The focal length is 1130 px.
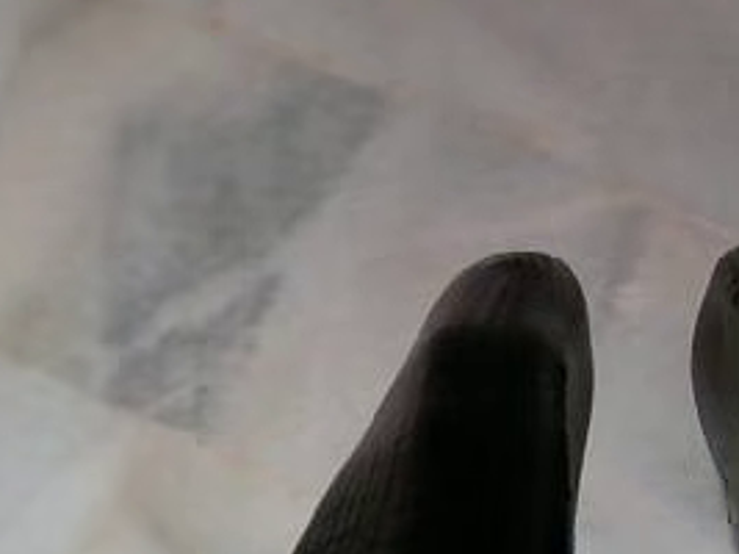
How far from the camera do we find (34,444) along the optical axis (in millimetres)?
797

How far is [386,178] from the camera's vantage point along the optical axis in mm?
719

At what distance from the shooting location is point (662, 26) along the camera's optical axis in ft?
2.177

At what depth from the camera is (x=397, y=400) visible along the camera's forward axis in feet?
0.255

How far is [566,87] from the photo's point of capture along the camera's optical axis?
68.2cm

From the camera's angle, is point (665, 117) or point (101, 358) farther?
point (101, 358)

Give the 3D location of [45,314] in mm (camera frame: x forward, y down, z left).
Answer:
(800, 24, 212)

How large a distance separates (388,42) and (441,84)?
0.046 metres

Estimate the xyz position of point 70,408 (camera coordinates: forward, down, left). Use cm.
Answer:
(78.9, 8.6, 19.3)

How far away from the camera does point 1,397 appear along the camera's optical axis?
2.650 ft

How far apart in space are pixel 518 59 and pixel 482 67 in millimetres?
24

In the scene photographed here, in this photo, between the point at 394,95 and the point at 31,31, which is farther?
the point at 31,31

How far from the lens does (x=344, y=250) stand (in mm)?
726

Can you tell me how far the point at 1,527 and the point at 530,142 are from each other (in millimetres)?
435

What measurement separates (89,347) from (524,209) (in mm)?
306

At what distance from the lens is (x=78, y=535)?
2.569 feet

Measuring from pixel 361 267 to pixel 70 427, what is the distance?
22.6cm

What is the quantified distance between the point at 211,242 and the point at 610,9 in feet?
0.979

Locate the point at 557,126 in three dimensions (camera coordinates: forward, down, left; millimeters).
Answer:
(683, -93, -117)

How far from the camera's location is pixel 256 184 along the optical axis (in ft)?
2.460
